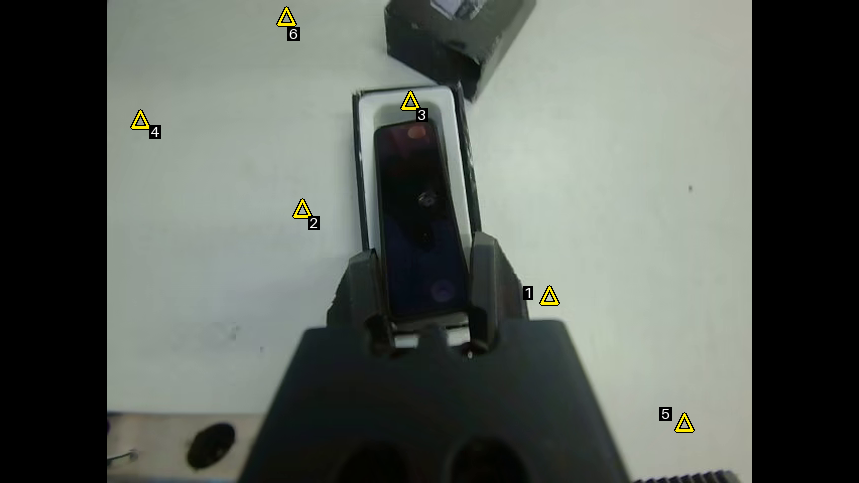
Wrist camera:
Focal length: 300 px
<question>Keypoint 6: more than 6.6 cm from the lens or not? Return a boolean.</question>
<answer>True</answer>
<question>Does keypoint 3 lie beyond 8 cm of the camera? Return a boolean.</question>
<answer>True</answer>
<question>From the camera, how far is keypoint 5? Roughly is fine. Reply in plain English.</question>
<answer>About 14 cm.</answer>
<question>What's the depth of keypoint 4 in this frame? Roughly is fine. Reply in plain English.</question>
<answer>Maybe 15 cm.</answer>
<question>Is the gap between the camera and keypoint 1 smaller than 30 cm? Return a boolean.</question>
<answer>True</answer>
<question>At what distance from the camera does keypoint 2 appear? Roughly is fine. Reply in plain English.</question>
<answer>Roughly 14 cm.</answer>
